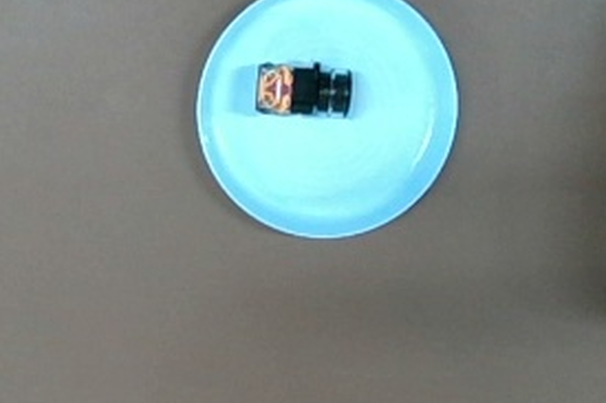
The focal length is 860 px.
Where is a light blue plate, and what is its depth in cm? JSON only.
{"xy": [316, 177], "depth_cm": 63.5}
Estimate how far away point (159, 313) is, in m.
0.663
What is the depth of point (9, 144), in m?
0.646
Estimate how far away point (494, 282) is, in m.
0.649
